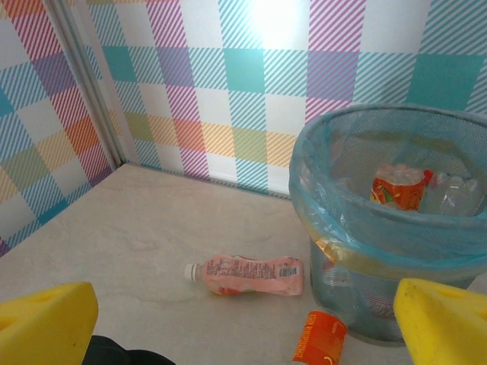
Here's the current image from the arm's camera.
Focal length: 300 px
If you read the photo like a line of Hebrew text, does the pale bottle seen at (x=452, y=193) come before or after the middle?
before
To decrease the gap between the pink bottle seen at (x=246, y=275) and the orange-labelled bottle seen at (x=400, y=188) by moving only the pink bottle seen at (x=246, y=275), do I sweep it right or left in the image?
right
Would sliding the orange-labelled bottle seen at (x=400, y=188) a little rightward in the image bring it nearer to the pink bottle seen at (x=246, y=275)?
no
A cursor meant for the pale bottle seen at (x=452, y=193) was placed on the orange bottle seen at (x=319, y=340) by mistake. Which direction, as seen in this photo, corrects it: right or left?
right
Should an alarm that triggers when the orange bottle seen at (x=319, y=340) is right of the gripper in the camera view stay silent?
no
Would a line sliding down from the top of the photo reach the orange-labelled bottle seen at (x=400, y=188) before the pink bottle seen at (x=246, y=275)?
yes
